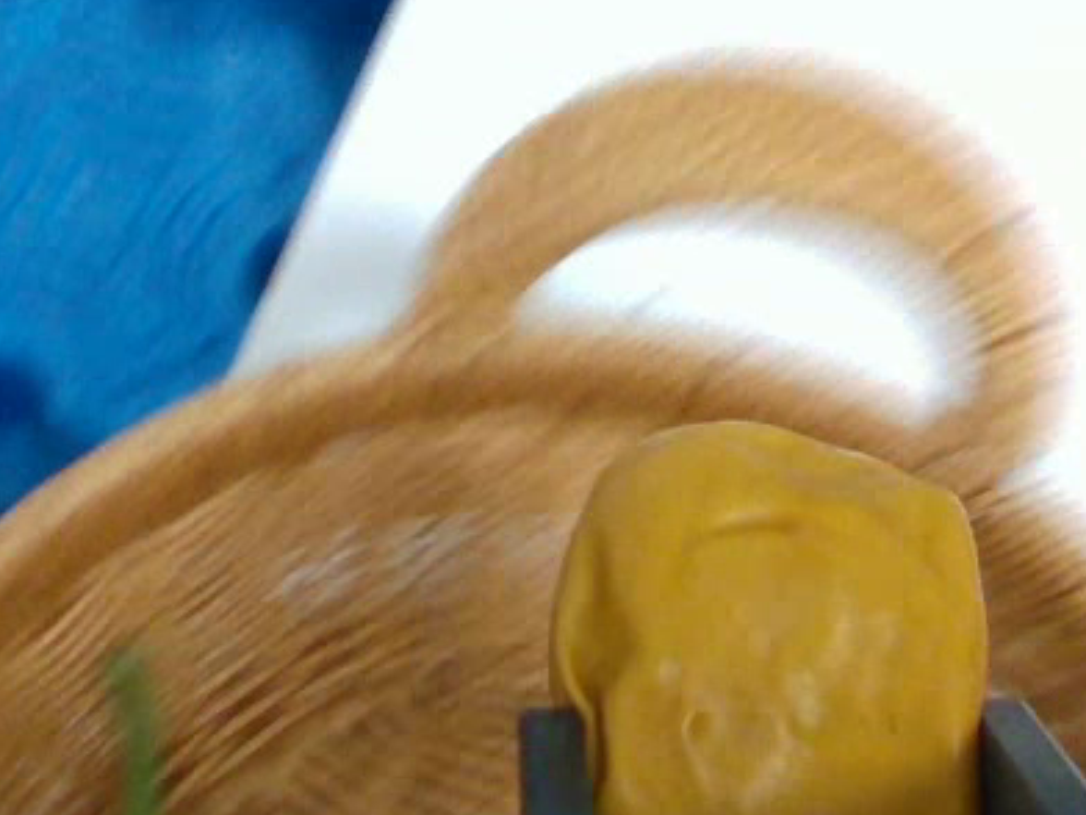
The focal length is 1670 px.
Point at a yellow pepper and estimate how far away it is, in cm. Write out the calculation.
Location: (771, 602)
Endpoints: (587, 728), (972, 744)
Apparent span = sqrt((972 - 587)^2 + (744 - 728)^2) = 385 px
Real span ≈ 4.1 cm
Distance = focal length * real span / apparent span = 1670 * 4.1 / 385 = 17.8 cm
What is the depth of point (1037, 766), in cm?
16.9
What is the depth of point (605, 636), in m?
0.182
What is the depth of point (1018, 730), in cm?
17.9
